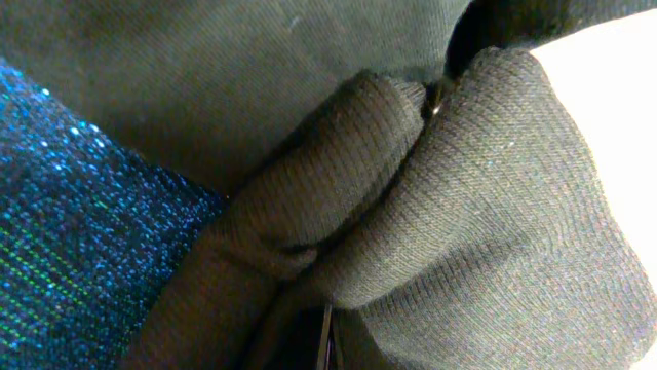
<question>Could you estimate how far the spot at pixel (304, 305) is from the camera, in cm?</question>
<answer>Approx. 8.1 centimetres.</answer>
<question>Estimate the distance that separates the spot at pixel (497, 241) and the spot at pixel (284, 324). Give it in cm.</question>
<answer>Approx. 6.1 centimetres.</answer>
<question>If I'm looking through this camera, how far away is the spot at pixel (284, 324), in cm?</question>
<answer>Approx. 8.2 centimetres.</answer>
